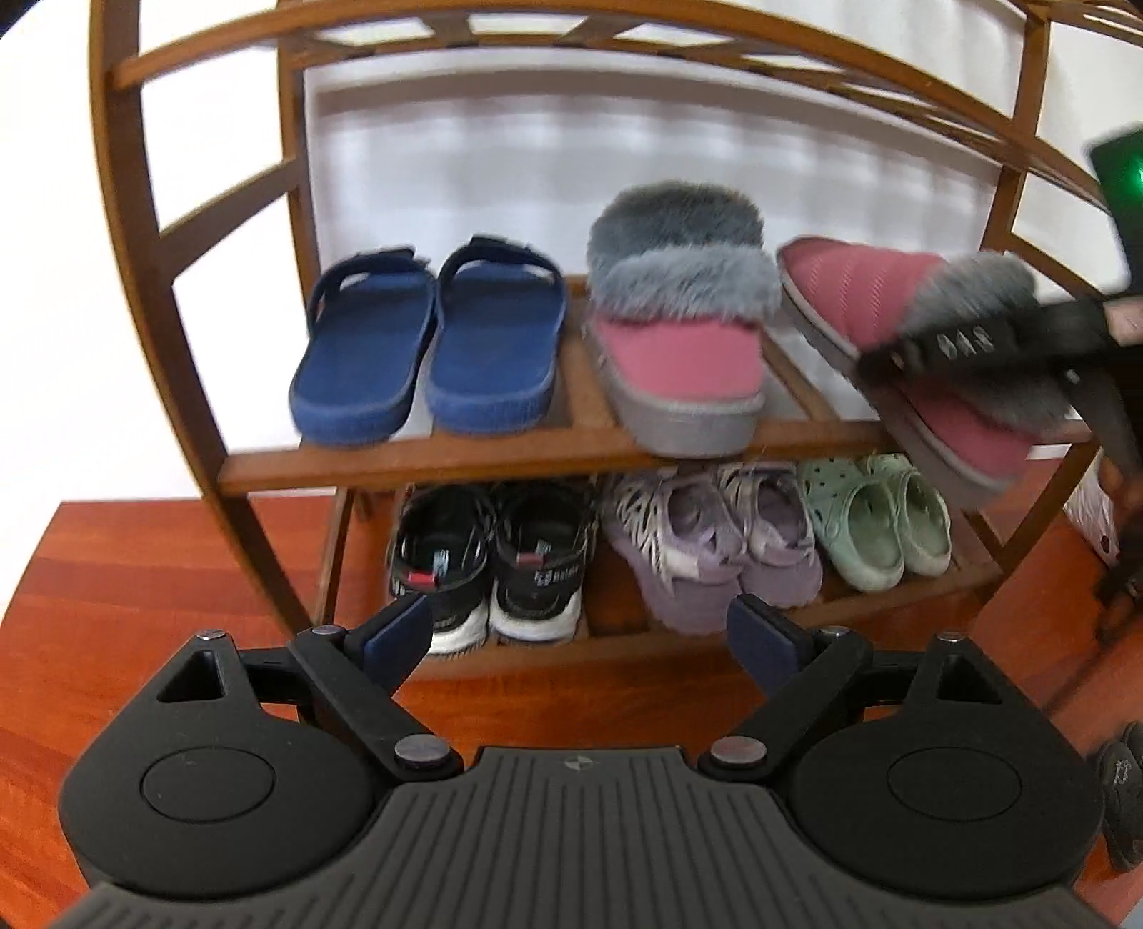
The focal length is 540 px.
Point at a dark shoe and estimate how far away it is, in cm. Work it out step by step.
Location: (438, 556)
Edges: (390, 567), (489, 572)
Apparent span = sqrt((489 - 390)^2 + (572 - 567)^2) = 99 px
Actual span: about 6.7 cm
Distance = focal length * actual span / apparent span = 540 * 6.7 / 99 = 36.5 cm
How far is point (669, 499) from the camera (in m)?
0.41
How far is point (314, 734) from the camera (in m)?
0.06
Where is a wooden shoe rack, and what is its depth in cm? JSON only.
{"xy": [748, 40], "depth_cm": 13.4}
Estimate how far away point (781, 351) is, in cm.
35.7
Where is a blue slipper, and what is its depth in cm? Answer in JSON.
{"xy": [371, 330], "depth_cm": 29.0}
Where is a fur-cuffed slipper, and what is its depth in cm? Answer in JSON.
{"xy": [680, 272], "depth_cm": 22.3}
